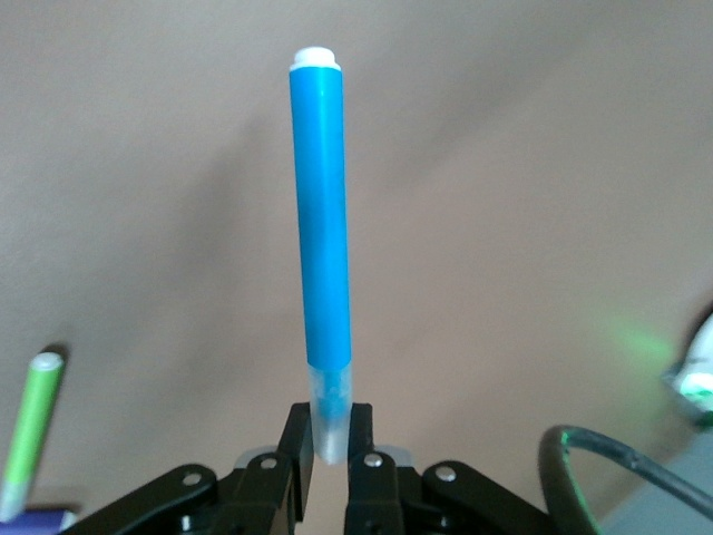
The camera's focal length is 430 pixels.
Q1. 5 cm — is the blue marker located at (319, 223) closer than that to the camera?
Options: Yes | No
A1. No

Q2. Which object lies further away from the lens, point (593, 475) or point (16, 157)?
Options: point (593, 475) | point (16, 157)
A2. point (593, 475)

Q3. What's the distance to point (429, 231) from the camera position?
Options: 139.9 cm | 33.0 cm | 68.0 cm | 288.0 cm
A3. 33.0 cm

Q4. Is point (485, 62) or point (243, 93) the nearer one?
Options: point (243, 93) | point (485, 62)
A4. point (243, 93)

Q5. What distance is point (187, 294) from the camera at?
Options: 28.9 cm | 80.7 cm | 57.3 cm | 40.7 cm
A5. 28.9 cm

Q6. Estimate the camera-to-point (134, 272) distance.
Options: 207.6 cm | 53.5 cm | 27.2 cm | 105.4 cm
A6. 27.2 cm

